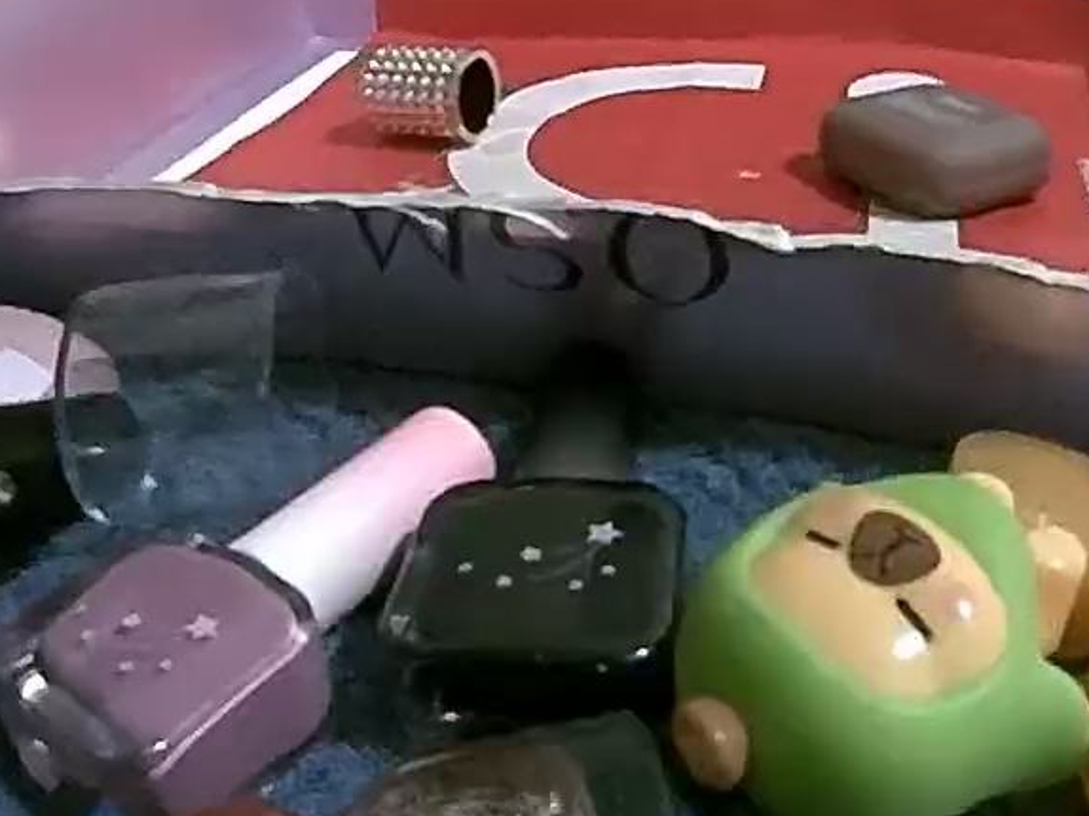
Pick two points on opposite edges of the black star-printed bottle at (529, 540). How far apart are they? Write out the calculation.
True span ≈ 3.4 cm
Opposite edges: (408, 550), (684, 529)
Span in pixels = √((684 − 408)² + (550 − 529)²) = 277 px
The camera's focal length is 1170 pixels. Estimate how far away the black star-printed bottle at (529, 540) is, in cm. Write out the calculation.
Depth = focal length × true span ÷ span in pixels = 1170 × 3.4 ÷ 277 = 14.4 cm
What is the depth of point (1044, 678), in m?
0.10
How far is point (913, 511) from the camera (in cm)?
11.4
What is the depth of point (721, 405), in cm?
18.5
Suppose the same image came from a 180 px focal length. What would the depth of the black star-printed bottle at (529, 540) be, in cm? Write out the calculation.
Depth = focal length × true span ÷ span in pixels = 180 × 3.4 ÷ 277 = 2.2 cm
